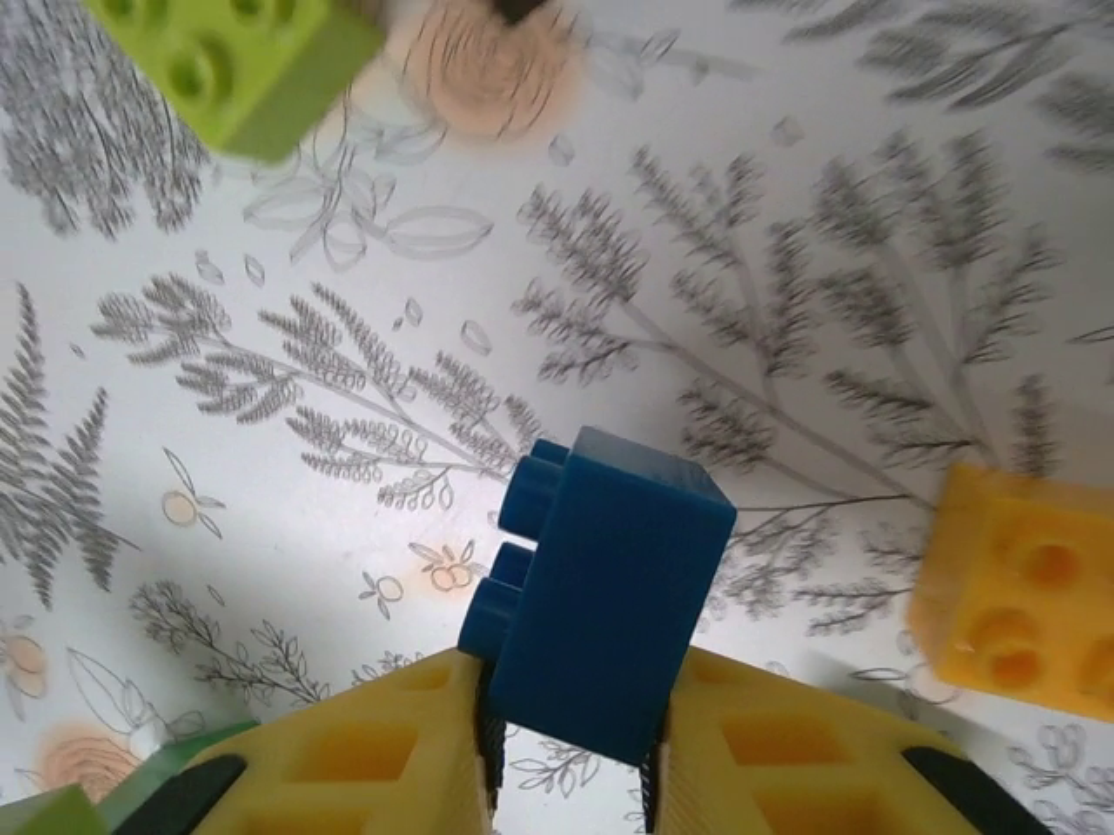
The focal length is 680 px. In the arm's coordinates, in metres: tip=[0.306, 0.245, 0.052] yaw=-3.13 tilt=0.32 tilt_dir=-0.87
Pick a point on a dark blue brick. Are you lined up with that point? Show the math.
Dark blue brick: pixel (604, 594)
Spot straight below the gripper: (570, 675)
Gap right in the image ≈ 0.007 m
Gap up in the image ≈ 0.019 m
Image right, in the arm's axes = (cos(yaw), sin(yaw)) = (cos(-3.13), sin(-3.13)) = (-1.000, -0.012)
Image up, in the arm's axes = (-sin(yaw), cos(yaw)) = (0.012, -1.000)
Move = gap right * image right + gap up * image up = 0.007 * (-1.000, -0.012) + 0.019 * (0.012, -1.000) = (-0.007, -0.019) m
Goal = tip + move = (0.306, 0.245) + (-0.007, -0.019) = (0.299, 0.226) m
Length of the move = sqrt((-0.007)^2 + (-0.019)^2) = 0.02025 m
Lined up (within 0.02 m)? 0.02025 >= 0.02, so no
